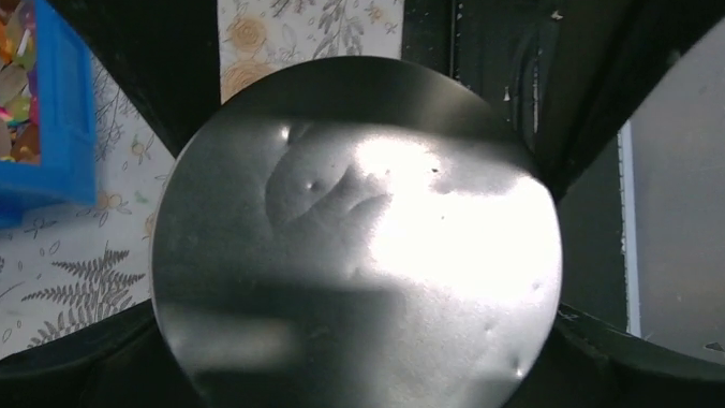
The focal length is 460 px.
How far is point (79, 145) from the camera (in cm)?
27.4
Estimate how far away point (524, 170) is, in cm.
9.3
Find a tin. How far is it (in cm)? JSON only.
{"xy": [359, 266], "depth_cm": 8.9}
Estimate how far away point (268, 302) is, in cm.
8.8
